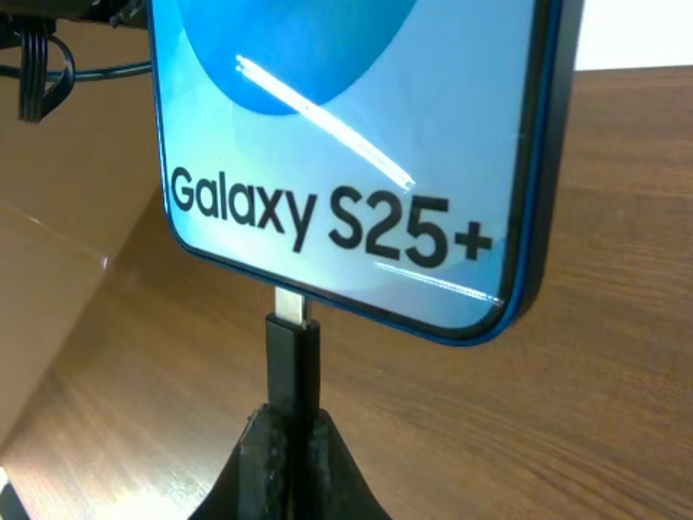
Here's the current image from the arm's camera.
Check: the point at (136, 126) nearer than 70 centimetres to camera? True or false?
False.
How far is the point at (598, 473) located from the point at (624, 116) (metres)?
0.341 metres.
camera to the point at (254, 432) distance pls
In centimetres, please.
7.8 centimetres.
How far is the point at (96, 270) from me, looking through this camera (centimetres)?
83.1 centimetres.
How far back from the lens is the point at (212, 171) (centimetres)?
8.4 centimetres.
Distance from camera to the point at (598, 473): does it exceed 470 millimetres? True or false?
False.
